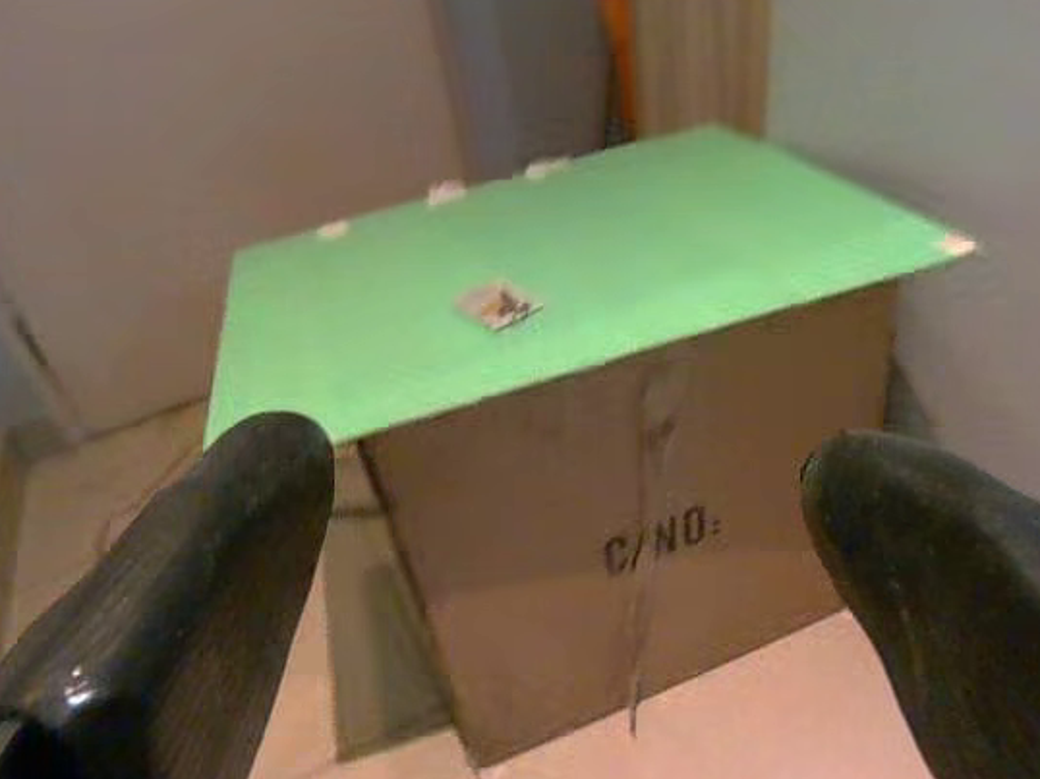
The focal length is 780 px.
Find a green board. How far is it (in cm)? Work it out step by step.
Position in the image: (569, 283)
Edges: (215, 367), (863, 187)
Size in the image = √((863 − 215)² + (367 − 187)²) = 673 px
Actual size ≈ 61.4 cm
Depth = focal length × actual size / size in the image = 780 × 61.4 / 673 = 71.2 cm
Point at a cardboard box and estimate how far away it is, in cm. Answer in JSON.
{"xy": [669, 515], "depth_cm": 74.0}
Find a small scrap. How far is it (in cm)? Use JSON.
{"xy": [495, 302], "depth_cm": 66.1}
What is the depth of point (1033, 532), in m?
0.070
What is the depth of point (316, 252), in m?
0.853
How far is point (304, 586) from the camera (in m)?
0.095
